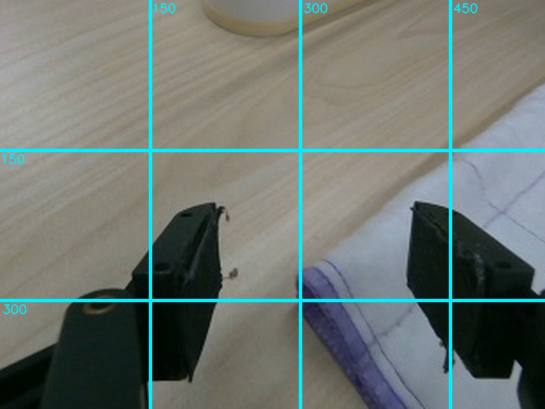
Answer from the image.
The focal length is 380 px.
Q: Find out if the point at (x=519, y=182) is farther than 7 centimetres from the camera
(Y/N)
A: Y
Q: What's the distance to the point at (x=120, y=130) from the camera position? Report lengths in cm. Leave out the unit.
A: 17.9
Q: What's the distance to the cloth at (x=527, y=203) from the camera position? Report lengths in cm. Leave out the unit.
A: 16.3
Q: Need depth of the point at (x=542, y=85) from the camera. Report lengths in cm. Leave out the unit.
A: 20.1
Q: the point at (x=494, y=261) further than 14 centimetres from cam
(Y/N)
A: N
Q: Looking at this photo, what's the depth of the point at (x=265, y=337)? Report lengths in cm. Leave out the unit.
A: 13.5
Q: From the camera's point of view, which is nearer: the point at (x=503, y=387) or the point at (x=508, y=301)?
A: point at (x=508, y=301)
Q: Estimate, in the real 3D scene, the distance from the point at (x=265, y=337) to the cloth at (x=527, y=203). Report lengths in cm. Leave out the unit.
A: 12.7
